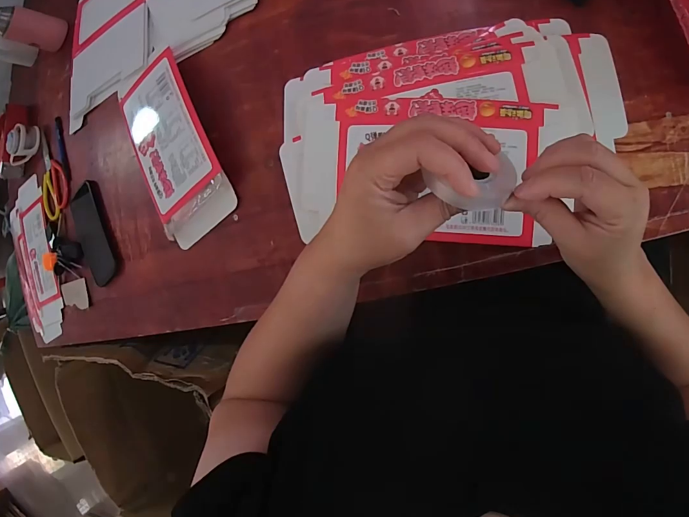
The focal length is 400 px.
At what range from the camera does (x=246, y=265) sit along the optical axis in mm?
479

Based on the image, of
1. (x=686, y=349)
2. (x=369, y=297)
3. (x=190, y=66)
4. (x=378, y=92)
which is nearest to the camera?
(x=686, y=349)

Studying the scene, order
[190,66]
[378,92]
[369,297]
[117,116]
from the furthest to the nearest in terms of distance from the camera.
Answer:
[117,116], [190,66], [369,297], [378,92]

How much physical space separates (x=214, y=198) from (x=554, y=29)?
0.43 metres

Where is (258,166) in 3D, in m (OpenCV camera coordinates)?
(-0.105, -0.106, 0.454)

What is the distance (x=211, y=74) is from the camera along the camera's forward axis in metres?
0.46

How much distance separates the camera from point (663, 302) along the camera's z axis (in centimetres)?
23.1

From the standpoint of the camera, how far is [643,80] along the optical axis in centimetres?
29.9

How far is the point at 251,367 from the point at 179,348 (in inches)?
14.22

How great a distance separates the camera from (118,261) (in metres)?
0.56

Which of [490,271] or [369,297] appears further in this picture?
[369,297]

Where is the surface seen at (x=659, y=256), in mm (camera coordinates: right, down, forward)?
(667, 3, 652)

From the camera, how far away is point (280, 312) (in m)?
0.31

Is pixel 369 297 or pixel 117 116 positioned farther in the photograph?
pixel 117 116

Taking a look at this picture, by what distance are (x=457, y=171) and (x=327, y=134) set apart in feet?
0.78

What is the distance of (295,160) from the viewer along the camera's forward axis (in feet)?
1.42

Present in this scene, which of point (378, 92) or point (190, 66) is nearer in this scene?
point (378, 92)

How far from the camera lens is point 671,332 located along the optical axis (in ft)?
0.73

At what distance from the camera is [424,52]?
0.37 metres

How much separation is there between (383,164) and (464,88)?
20.4cm

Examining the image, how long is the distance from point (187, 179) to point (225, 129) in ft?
0.25

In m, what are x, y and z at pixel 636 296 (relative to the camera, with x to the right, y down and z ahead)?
(0.202, 0.030, 0.222)

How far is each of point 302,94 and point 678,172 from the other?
42.7cm
